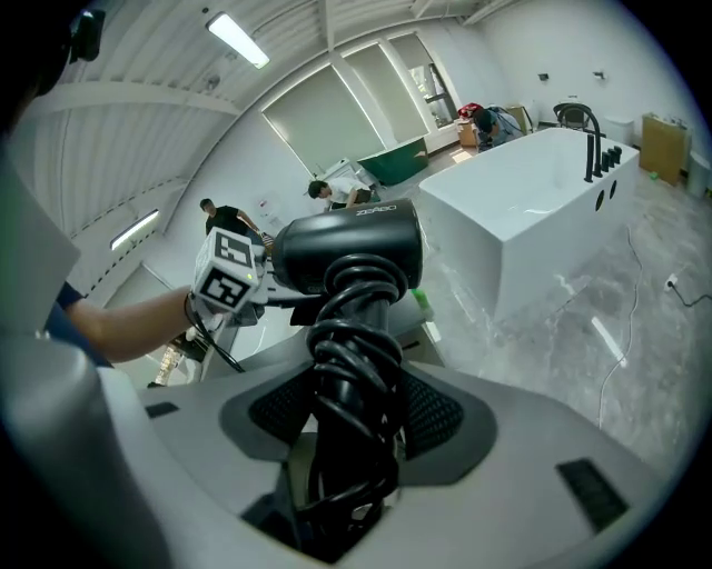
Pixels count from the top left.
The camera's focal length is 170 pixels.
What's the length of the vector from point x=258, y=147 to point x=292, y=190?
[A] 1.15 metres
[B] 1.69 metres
[A]
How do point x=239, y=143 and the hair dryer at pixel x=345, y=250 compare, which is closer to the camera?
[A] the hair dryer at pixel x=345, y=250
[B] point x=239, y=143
[A]
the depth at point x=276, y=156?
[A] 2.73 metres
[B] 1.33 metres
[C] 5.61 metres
[A]
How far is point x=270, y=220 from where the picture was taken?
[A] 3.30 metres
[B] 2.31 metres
[A]
